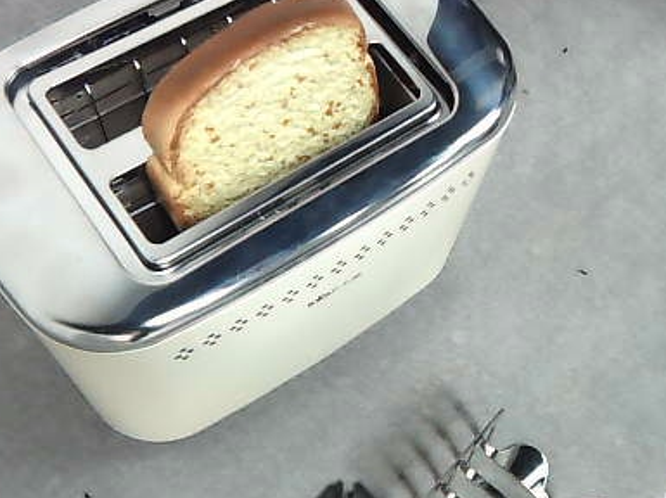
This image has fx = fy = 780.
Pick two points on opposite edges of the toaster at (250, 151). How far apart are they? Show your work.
Physical span ≈ 24.8 cm
Edge pixels: (5, 296), (482, 16)
Apparent span = √((482 − 5)² + (296 − 16)²) = 553 px
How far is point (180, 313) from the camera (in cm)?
31.0
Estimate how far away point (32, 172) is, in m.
0.32
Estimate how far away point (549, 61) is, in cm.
59.8
